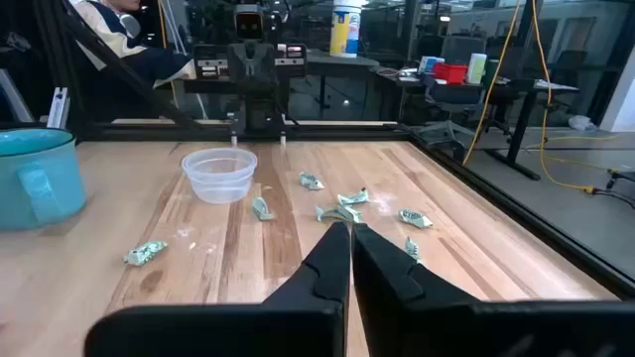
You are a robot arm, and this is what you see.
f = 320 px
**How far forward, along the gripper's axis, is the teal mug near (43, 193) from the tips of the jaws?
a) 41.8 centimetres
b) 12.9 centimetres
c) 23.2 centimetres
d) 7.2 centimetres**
c) 23.2 centimetres

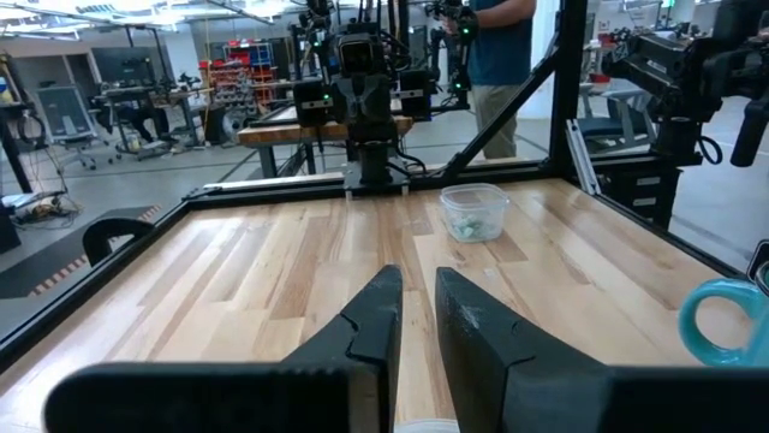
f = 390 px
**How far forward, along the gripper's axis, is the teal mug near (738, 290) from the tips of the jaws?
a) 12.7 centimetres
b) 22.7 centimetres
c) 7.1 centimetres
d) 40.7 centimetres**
a) 12.7 centimetres

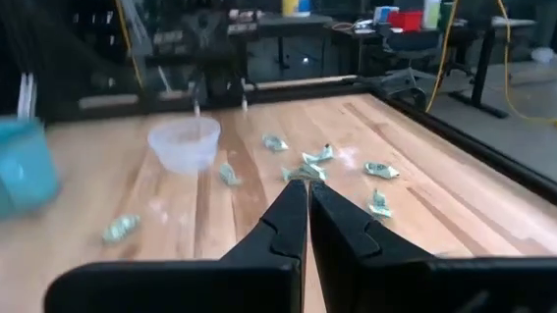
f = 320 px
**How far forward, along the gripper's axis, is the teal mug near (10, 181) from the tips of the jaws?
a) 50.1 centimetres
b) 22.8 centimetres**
b) 22.8 centimetres

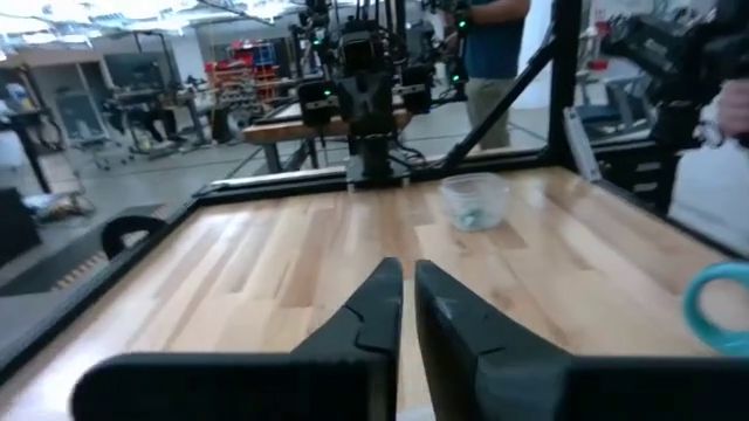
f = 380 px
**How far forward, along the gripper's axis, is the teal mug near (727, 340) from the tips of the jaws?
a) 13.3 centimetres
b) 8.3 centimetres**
a) 13.3 centimetres

